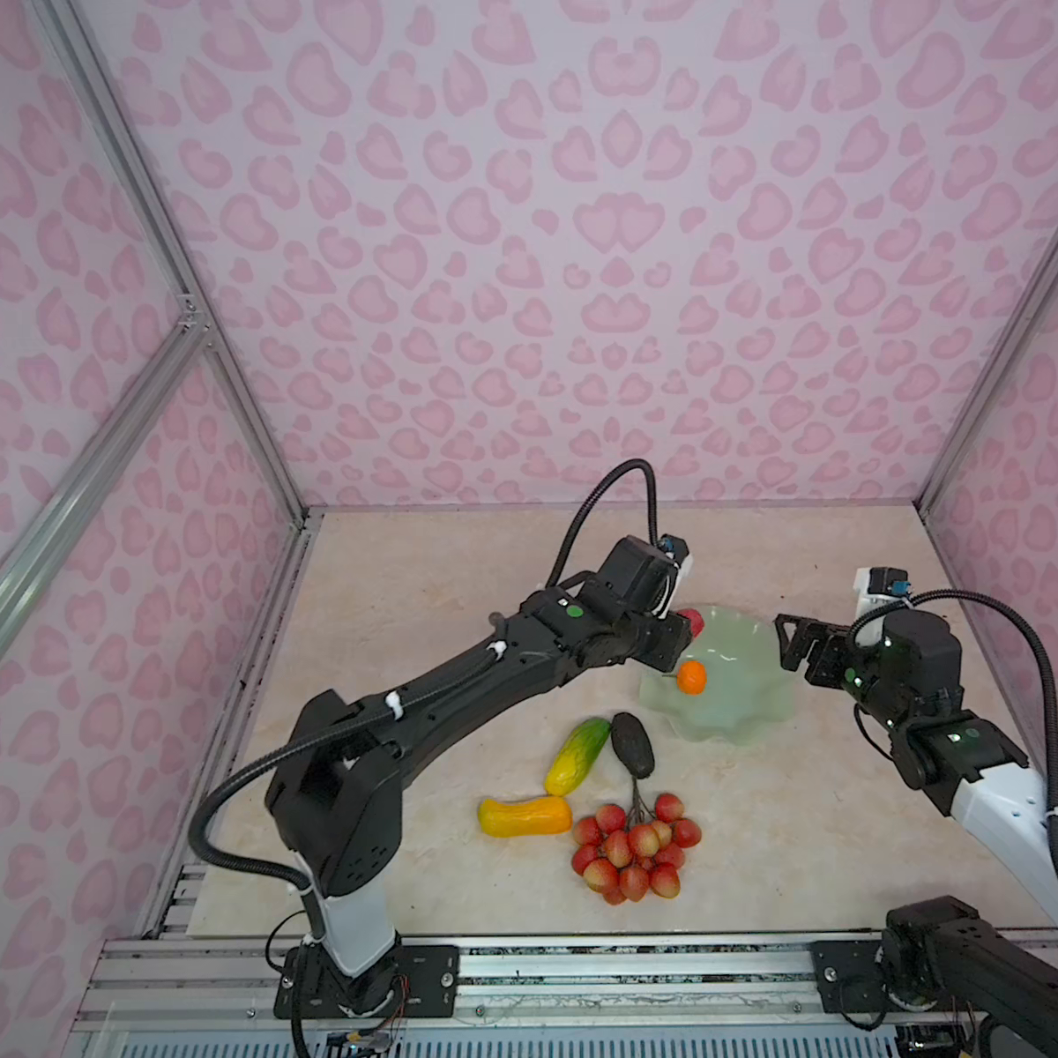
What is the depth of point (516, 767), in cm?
91.3
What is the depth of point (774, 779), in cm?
90.6
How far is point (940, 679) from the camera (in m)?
0.597
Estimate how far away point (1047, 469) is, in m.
0.973
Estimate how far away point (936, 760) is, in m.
0.572
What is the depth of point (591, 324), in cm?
100.3
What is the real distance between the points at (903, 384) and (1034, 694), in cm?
52.4
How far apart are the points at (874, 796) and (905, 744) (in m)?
0.348
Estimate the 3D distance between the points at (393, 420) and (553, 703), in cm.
54.9
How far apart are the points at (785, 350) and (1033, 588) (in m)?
0.525
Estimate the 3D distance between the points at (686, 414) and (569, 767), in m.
0.610
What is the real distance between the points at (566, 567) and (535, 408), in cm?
52.5
